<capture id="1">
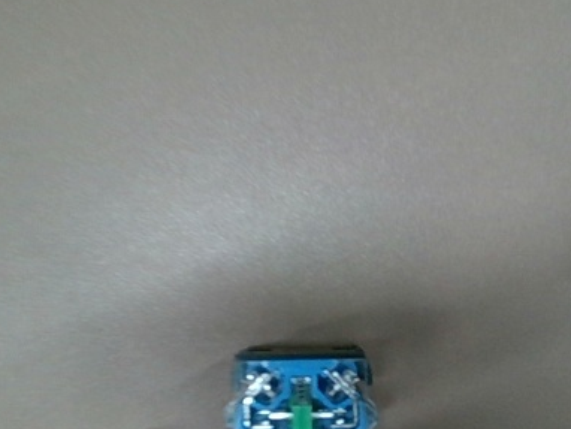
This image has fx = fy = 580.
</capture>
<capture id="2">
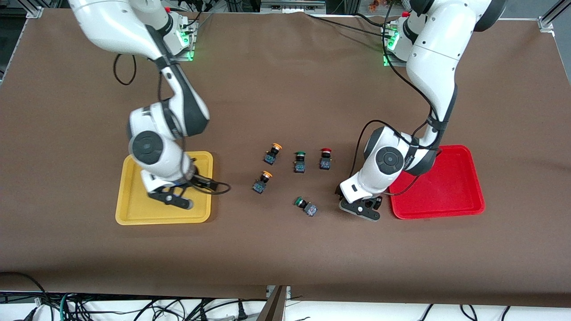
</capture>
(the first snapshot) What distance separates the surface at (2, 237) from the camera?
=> 6.9 inches
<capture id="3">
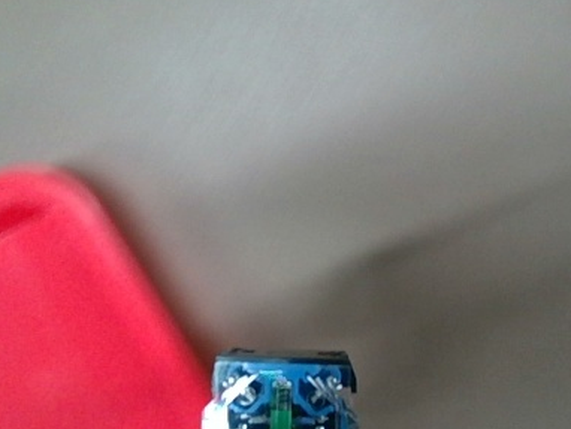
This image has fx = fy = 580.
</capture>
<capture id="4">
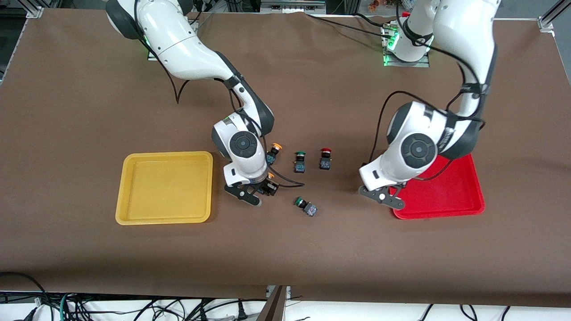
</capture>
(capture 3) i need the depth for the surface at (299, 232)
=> 11.6 inches
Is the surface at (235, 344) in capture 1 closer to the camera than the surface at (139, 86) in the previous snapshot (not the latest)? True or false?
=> true
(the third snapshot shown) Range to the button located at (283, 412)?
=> 5.5 inches
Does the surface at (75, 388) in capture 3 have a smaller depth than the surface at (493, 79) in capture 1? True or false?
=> false
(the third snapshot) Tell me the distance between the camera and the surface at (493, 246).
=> 11.4 inches
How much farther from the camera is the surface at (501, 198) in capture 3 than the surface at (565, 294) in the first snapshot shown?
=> 4.6 inches
